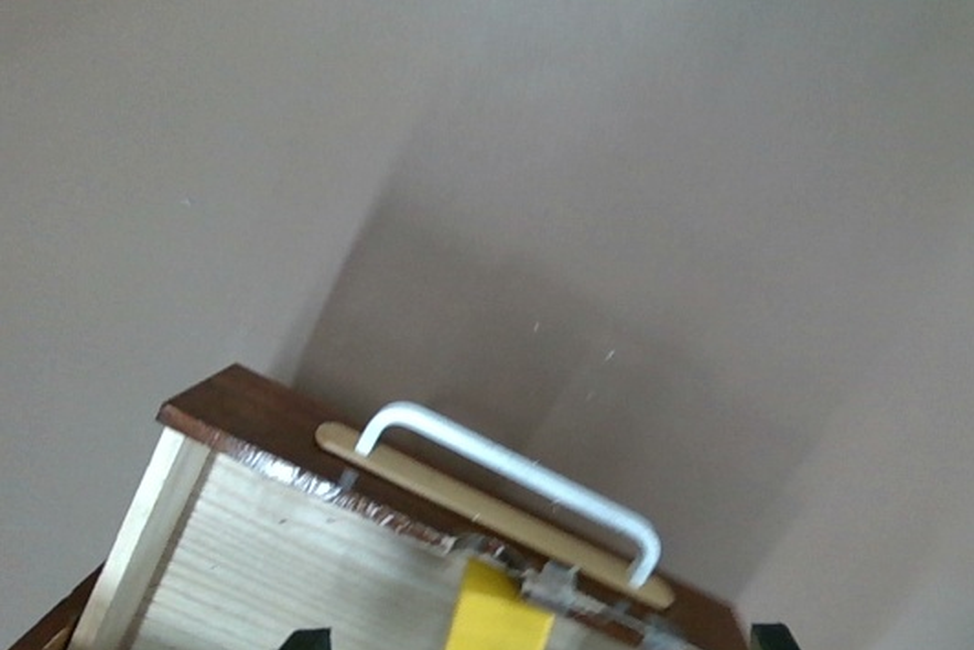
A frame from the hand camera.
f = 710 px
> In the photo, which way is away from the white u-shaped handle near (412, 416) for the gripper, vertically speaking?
down
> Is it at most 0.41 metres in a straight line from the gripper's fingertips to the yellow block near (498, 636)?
Yes
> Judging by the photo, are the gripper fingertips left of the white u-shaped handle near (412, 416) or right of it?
right
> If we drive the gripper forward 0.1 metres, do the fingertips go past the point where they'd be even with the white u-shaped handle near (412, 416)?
No
